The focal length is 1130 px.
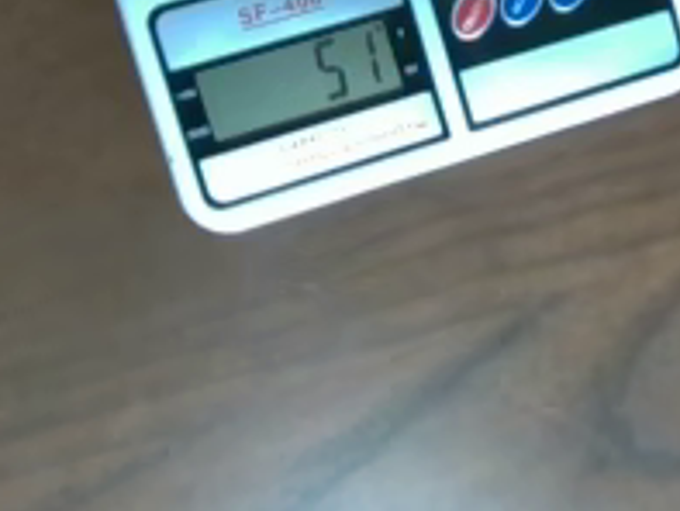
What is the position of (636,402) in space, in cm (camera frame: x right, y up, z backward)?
(8.8, -4.3, -32.6)

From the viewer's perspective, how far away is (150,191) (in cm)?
31.9

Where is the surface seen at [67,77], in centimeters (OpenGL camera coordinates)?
(-7.3, 4.9, -31.8)

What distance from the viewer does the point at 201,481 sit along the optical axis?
32.0cm

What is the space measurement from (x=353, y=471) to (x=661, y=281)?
0.104 m

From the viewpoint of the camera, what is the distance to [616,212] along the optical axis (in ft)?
1.068

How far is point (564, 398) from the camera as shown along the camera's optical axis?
0.325 meters

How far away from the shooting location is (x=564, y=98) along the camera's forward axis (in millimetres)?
309

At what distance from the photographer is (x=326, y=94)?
12.01 inches

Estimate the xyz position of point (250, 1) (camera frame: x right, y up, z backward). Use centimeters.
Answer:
(-2.3, 6.7, -29.9)

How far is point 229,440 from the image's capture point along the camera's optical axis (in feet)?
1.049

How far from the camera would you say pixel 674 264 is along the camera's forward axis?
327 millimetres

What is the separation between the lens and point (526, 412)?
0.324 meters

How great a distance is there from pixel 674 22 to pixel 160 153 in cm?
15.0

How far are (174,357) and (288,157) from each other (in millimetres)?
63

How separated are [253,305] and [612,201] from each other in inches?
4.24
